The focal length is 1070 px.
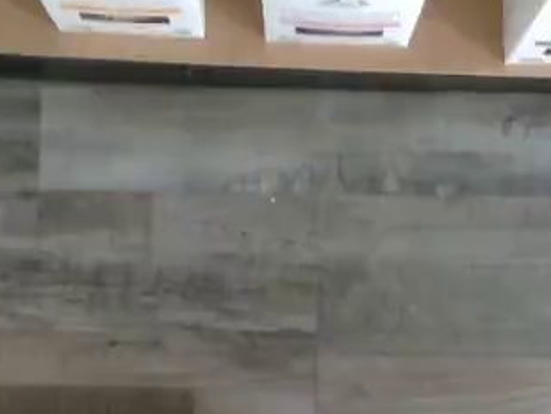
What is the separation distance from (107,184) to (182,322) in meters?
0.138

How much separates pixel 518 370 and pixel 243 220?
0.906ft

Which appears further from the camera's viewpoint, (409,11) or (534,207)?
(534,207)

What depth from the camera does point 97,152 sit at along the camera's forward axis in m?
0.965

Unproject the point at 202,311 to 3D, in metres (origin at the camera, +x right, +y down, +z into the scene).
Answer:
(-0.064, 0.091, 0.941)

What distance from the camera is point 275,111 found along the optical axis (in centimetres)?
97.1

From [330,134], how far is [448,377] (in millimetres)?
240

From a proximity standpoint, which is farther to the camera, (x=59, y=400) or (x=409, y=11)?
(x=59, y=400)

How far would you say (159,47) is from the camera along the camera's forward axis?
0.909 meters

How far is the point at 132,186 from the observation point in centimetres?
96.0

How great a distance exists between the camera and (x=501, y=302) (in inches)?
37.00

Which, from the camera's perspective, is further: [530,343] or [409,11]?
[530,343]

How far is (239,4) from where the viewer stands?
0.913 meters

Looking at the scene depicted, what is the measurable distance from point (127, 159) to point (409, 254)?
26.3 centimetres

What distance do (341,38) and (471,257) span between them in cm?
22.6

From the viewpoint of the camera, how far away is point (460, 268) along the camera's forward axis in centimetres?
94.5

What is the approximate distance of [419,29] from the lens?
911 millimetres

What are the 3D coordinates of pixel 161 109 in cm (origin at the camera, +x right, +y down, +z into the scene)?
(-10.1, -8.6, 97.1)

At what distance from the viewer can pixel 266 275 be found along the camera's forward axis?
3.101 ft

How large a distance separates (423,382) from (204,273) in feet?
0.707

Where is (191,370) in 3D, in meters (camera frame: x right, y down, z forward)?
(-0.073, 0.142, 0.932)
